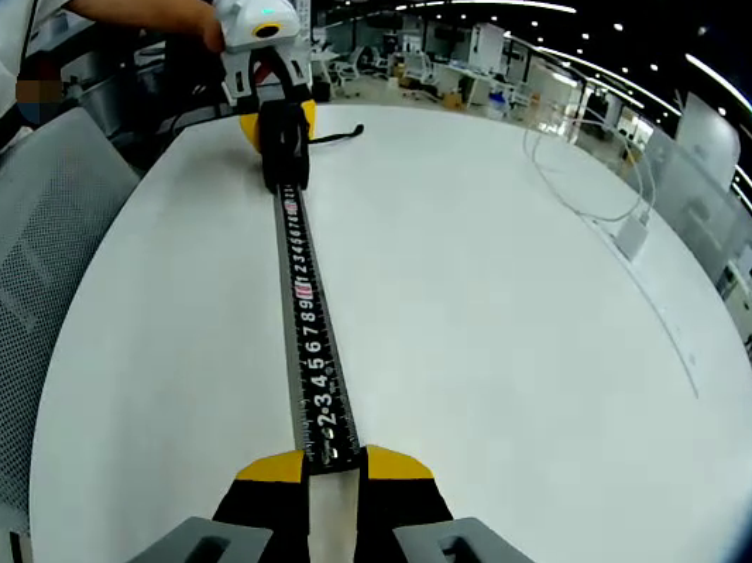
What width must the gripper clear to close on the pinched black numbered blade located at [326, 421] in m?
0.024
